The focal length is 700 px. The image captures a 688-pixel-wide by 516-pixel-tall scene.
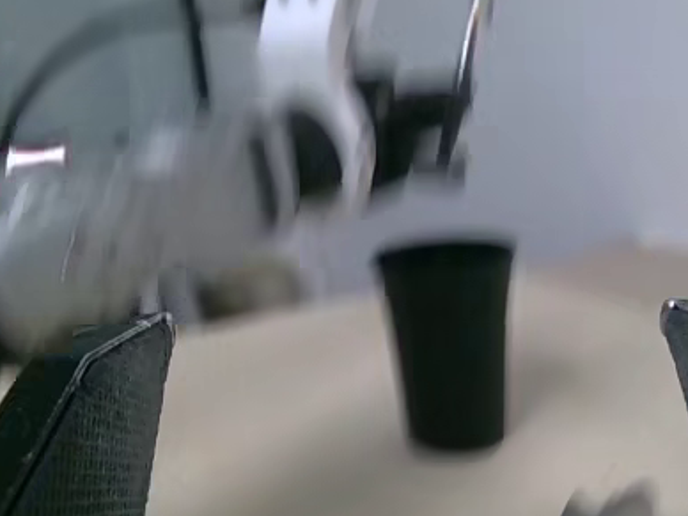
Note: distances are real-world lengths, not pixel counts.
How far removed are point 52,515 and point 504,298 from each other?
34.1cm

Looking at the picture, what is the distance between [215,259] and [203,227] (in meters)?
0.015

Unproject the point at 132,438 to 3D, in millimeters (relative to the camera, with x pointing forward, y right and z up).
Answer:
(82, -25, -21)

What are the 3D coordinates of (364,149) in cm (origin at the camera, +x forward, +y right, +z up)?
(29.6, 0.9, 4.6)

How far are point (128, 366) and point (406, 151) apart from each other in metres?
0.262

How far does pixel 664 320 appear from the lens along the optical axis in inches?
3.89

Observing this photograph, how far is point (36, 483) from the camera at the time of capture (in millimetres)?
60

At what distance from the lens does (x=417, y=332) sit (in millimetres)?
376

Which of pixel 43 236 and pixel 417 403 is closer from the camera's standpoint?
pixel 43 236

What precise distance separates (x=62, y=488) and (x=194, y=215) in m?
0.204

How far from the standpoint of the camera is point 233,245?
276 millimetres

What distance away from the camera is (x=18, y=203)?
0.237 m

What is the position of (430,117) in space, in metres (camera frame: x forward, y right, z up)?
(0.330, 0.041, 0.066)

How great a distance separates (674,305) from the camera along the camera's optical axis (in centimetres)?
9.6

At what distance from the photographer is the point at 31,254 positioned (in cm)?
23.4

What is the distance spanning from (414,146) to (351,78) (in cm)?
5.6

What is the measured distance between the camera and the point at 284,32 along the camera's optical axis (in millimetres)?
287

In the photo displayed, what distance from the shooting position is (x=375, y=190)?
1.067 ft
